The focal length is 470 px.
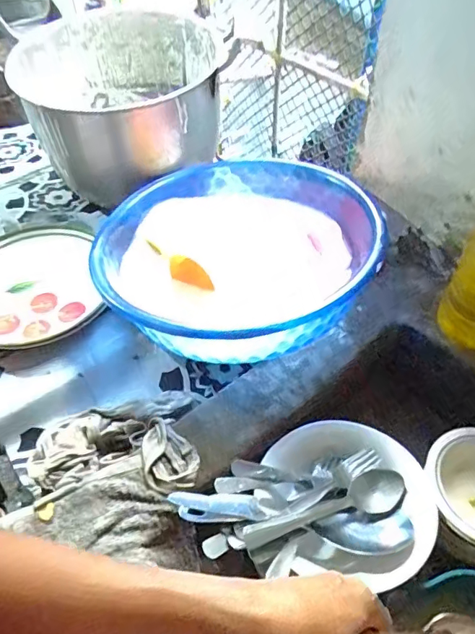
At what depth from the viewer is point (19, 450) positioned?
53.9 centimetres

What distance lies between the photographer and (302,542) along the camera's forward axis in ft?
1.49

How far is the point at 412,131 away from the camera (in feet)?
1.82

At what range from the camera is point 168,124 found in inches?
26.47

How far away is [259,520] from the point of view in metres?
0.43

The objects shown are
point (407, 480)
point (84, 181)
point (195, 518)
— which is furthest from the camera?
point (84, 181)

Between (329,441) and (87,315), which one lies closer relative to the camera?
(329,441)

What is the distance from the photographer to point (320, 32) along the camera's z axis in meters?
0.66

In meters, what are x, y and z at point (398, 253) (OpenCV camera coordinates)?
(0.220, -0.086, 0.647)

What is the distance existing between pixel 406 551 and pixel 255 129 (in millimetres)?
712

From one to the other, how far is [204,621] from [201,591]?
1.6cm

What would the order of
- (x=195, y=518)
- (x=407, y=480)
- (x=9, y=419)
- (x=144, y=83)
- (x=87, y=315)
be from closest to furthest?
1. (x=195, y=518)
2. (x=407, y=480)
3. (x=9, y=419)
4. (x=87, y=315)
5. (x=144, y=83)

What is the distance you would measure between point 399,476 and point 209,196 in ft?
1.56

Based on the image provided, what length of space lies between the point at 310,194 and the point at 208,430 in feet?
1.19

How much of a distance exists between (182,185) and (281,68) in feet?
0.76

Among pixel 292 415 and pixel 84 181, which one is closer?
pixel 292 415

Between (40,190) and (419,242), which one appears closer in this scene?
(419,242)

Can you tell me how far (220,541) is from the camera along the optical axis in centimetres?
42.2

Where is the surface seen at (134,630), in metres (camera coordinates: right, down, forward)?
(-0.064, 0.193, 0.293)

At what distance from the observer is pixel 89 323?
601 mm

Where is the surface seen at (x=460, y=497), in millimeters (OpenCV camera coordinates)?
(223, 181, 476)

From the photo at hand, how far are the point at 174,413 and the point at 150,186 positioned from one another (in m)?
0.35

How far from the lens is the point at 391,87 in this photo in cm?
53.8
